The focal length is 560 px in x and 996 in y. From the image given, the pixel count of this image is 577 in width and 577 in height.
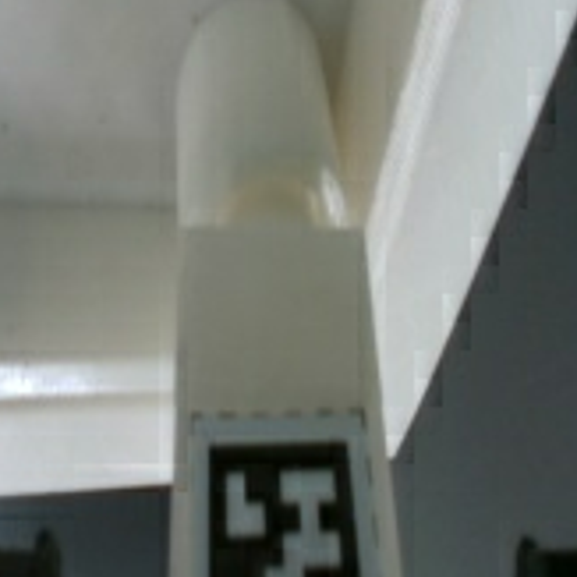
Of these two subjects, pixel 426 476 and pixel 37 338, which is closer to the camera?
pixel 37 338

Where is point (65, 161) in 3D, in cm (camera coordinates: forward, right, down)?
(12.5, -5.1, -1.6)

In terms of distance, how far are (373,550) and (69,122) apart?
0.084 m

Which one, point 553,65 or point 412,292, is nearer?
point 553,65

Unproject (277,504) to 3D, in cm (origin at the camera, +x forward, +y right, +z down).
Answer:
(7.8, -0.2, 1.7)

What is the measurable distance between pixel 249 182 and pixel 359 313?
24mm

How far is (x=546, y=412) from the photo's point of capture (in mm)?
217

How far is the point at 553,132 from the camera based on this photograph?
15.0 cm

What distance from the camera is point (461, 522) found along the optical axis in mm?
251

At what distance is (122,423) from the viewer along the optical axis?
127 mm

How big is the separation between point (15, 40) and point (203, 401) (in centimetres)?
6.3

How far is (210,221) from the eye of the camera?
0.099m

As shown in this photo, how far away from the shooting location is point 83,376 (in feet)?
0.387

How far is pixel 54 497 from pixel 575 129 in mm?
173

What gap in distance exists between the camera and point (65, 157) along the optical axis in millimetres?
124

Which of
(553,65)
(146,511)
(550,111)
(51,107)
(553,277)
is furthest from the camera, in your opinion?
(146,511)

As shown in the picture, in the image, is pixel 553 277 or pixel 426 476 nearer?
pixel 553 277

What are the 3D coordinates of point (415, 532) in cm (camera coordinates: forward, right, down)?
(24.9, 5.5, 6.0)

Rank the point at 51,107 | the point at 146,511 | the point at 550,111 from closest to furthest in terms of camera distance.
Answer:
1. the point at 51,107
2. the point at 550,111
3. the point at 146,511

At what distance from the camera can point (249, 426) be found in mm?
82

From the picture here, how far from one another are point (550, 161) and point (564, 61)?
19 mm

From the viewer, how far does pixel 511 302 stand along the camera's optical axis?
18.1cm
